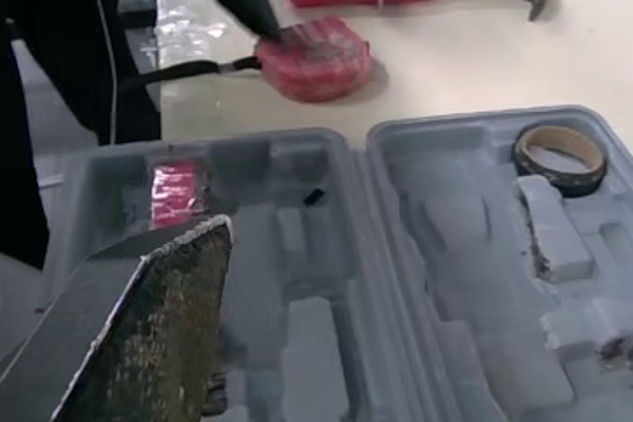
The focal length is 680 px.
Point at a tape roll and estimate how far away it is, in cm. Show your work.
Pixel: (543, 143)
Edge pixels: (518, 136), (603, 179)
Span in the image = √((603 − 518)² + (179 − 136)²) = 95 px
Physical span ≈ 4.3 cm
Distance from the camera = focal length × physical span ÷ span in the image = 680 × 4.3 ÷ 95 = 30.8 cm
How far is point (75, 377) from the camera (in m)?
0.058
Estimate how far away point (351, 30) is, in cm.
38.2
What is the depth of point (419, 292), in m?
0.250
